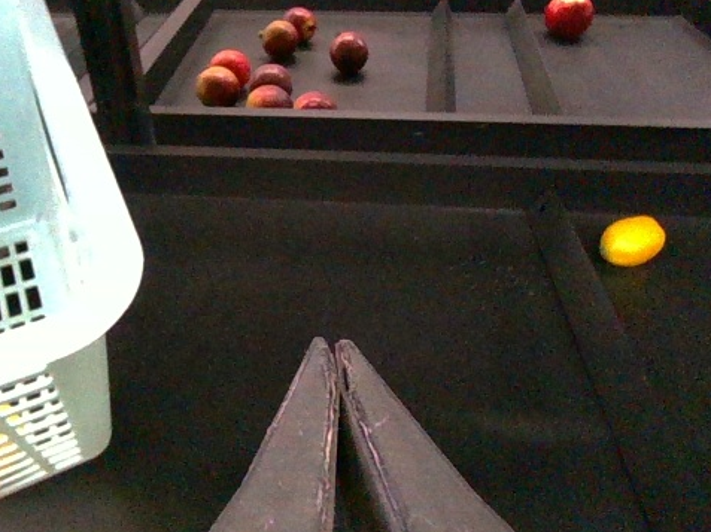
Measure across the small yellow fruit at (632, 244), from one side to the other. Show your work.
Physical size ≈ 5.9 cm
Edge pixels: (632, 218), (632, 266)
Apparent size = 266 − 218 = 48 px
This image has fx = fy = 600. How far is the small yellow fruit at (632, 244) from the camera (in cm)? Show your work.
Distance = focal length × physical size ÷ apparent size = 600 × 5.9 ÷ 48 = 73.8 cm
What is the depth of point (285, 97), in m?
0.997
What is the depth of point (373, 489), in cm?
7.2
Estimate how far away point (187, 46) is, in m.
1.318
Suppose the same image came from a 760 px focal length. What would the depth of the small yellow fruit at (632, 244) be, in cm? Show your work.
Distance = focal length × physical size ÷ apparent size = 760 × 5.9 ÷ 48 = 93.4 cm
